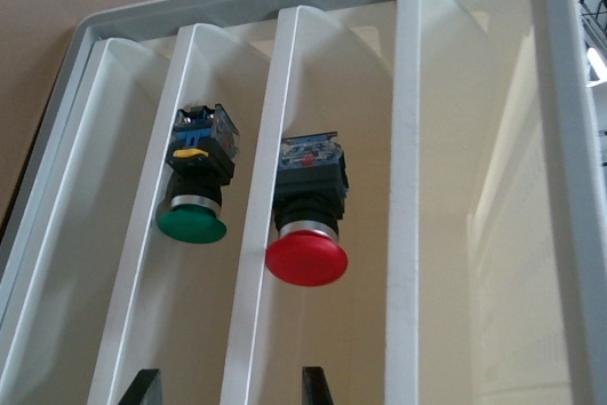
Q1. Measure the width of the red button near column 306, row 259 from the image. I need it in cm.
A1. 4 centimetres

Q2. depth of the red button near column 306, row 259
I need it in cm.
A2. 20 centimetres

